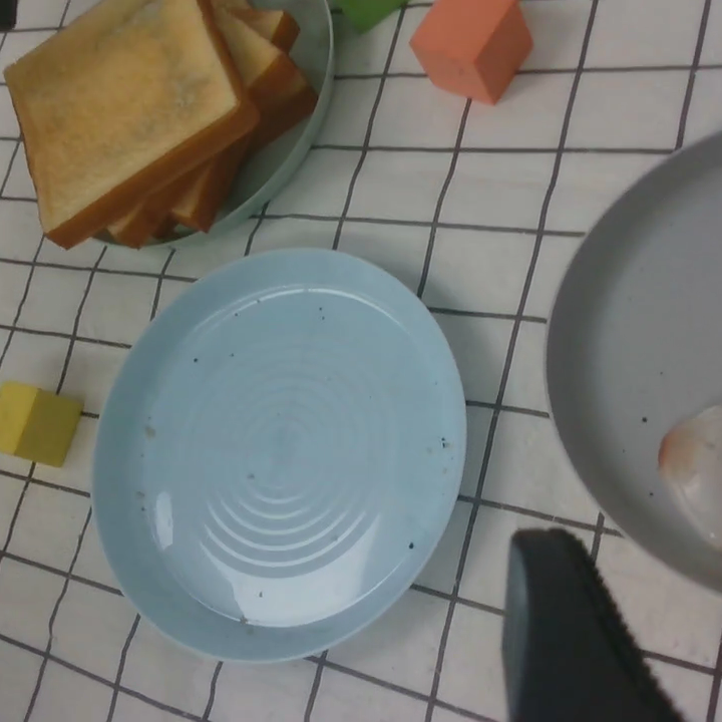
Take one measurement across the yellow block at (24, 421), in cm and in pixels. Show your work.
Actual size ≈ 3.6 cm
Endpoints: (14, 455), (36, 387)
Size in the image = √((36 - 14)² + (455 - 387)²) = 71 px
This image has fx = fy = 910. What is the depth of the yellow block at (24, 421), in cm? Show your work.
Distance = focal length × actual size / size in the image = 910 × 3.6 / 71 = 46.1 cm
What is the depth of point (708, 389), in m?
0.340
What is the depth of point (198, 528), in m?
0.430
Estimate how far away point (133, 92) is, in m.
0.448
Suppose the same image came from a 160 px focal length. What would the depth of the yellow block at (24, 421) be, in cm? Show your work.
Distance = focal length × actual size / size in the image = 160 × 3.6 / 71 = 8.1 cm
